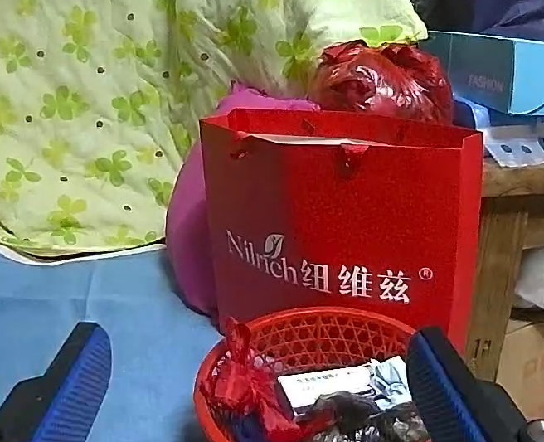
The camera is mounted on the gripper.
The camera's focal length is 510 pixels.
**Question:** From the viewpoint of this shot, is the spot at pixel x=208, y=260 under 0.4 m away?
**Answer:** nope

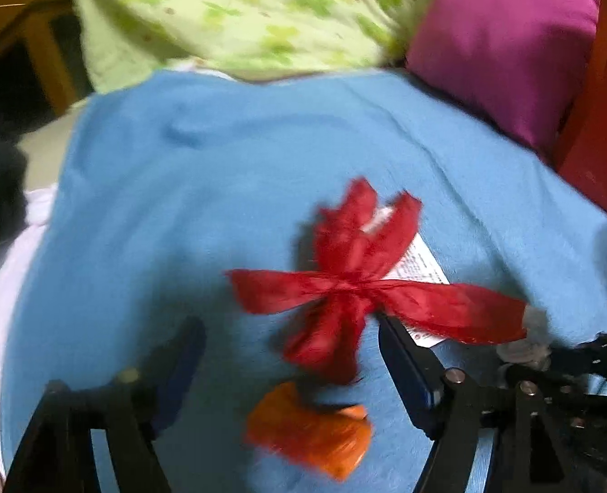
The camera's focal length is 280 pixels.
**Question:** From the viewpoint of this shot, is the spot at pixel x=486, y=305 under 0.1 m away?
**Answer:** nope

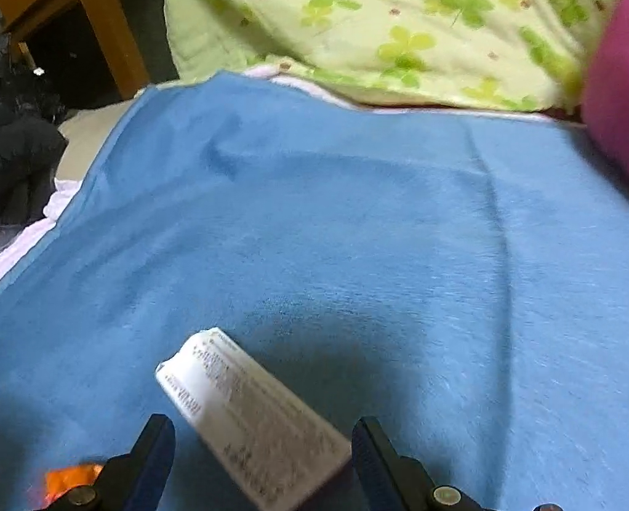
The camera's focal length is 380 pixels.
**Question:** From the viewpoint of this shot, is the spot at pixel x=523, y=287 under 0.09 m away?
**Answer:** nope

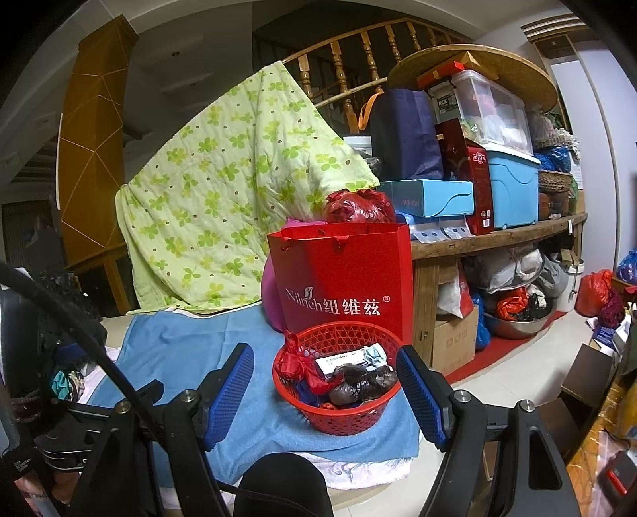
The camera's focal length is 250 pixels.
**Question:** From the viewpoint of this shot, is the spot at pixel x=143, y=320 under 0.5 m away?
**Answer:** nope

